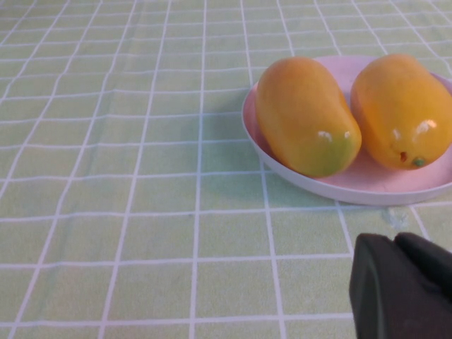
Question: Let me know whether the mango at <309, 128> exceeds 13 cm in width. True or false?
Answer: False.

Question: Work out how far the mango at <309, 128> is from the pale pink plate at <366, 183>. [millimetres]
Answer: 65 mm.

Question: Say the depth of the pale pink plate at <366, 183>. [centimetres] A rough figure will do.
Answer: 30 cm.

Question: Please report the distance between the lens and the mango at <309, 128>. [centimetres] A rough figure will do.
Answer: 27 cm.

